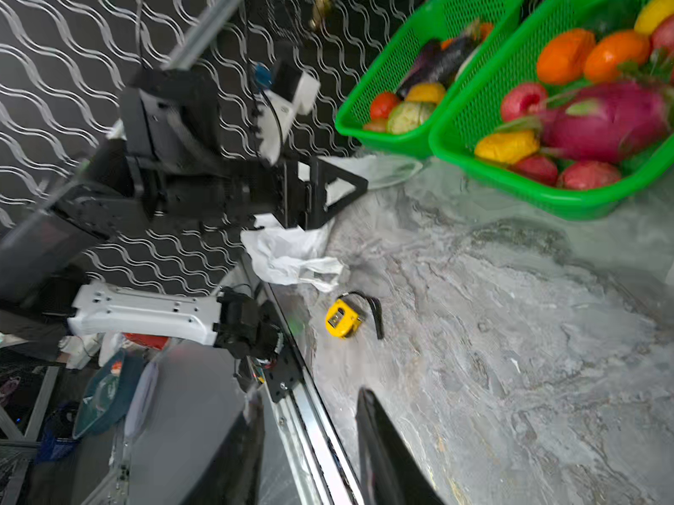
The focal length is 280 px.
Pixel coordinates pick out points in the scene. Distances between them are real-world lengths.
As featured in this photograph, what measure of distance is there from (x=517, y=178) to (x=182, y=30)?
1.889 ft

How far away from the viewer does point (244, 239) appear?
68.3cm

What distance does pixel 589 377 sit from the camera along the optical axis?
32.1 cm

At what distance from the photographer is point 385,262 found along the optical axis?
0.52 metres

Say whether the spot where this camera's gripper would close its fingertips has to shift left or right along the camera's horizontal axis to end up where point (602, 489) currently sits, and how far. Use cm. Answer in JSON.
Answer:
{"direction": "right", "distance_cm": 24.6}

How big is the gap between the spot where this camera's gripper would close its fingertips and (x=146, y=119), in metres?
0.21

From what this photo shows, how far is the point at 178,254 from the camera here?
0.67 metres

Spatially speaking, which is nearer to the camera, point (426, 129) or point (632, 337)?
point (632, 337)

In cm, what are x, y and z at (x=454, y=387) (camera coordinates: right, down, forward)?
(14.5, 15.9, 37.6)

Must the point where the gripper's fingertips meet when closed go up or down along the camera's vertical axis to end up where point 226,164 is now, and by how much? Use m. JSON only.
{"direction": "up", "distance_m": 0.126}

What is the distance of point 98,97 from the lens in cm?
45.1

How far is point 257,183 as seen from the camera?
10.93 inches

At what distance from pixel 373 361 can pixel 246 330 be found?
0.21 m

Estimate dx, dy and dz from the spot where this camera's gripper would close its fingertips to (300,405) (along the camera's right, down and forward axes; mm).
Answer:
(-52, 191, 378)

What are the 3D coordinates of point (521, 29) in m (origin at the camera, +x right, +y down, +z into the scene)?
(0.279, -0.320, 0.454)

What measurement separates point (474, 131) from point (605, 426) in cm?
39.5

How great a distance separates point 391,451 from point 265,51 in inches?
26.39

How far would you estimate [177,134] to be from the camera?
0.650 ft

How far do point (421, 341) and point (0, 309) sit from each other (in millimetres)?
528

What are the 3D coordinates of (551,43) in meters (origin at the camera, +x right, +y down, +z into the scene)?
(0.325, -0.299, 0.460)

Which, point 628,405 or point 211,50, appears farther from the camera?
point 211,50

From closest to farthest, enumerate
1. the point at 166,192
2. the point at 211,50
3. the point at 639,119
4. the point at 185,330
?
1. the point at 166,192
2. the point at 639,119
3. the point at 185,330
4. the point at 211,50

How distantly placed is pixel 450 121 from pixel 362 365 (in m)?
0.39

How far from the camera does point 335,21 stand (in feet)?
1.97

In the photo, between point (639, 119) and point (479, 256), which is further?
point (479, 256)

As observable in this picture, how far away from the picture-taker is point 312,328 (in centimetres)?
53.6

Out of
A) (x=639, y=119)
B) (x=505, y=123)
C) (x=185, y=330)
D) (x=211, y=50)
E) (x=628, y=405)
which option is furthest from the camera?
(x=211, y=50)
